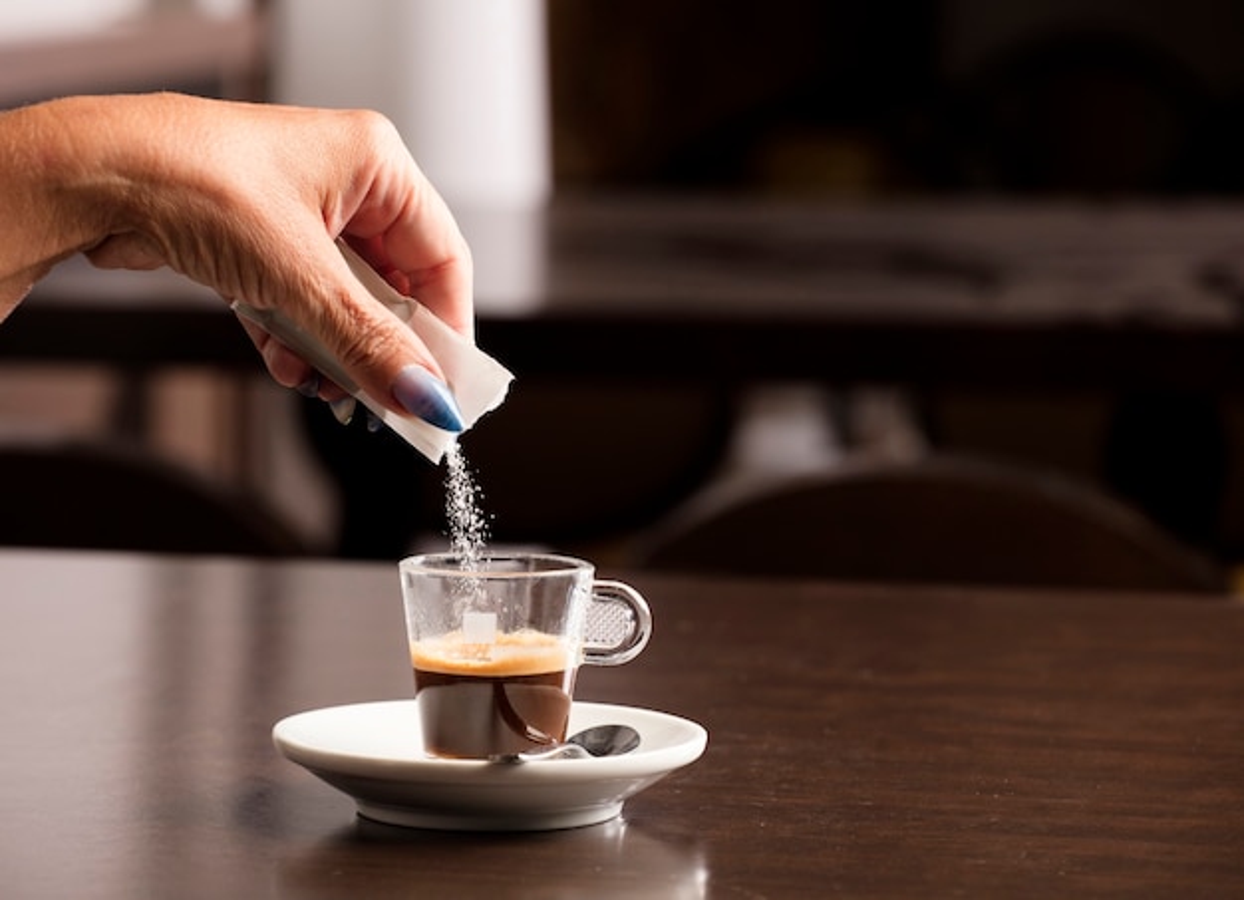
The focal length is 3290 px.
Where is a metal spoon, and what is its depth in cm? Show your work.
Location: (581, 746)
Endpoints: (489, 761), (638, 736)
Apparent span = √((638 − 489)² + (761 − 736)²) = 151 px
Physical span ≈ 4.6 cm
Distance = focal length × physical span / apparent span = 3290 × 4.6 / 151 = 100.2 cm
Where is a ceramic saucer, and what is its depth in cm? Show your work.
Location: (479, 787)
Endpoints: (277, 748), (694, 759)
Apparent span = √((694 − 277)² + (759 − 748)²) = 417 px
Physical span ≈ 11.7 cm
Distance = focal length × physical span / apparent span = 3290 × 11.7 / 417 = 92.3 cm
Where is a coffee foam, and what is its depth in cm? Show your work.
Location: (493, 654)
Endpoints: (412, 656), (575, 654)
Apparent span = √((575 − 412)² + (656 − 654)²) = 163 px
Physical span ≈ 4.8 cm
Distance = focal length × physical span / apparent span = 3290 × 4.8 / 163 = 96.9 cm
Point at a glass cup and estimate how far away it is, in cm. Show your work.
Location: (509, 644)
Endpoints: (416, 686), (634, 591)
Apparent span = √((634 − 416)² + (686 − 591)²) = 238 px
Physical span ≈ 7.1 cm
Distance = focal length × physical span / apparent span = 3290 × 7.1 / 238 = 98.1 cm
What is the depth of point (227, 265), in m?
0.971
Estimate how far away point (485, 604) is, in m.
0.973
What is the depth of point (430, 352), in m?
1.000
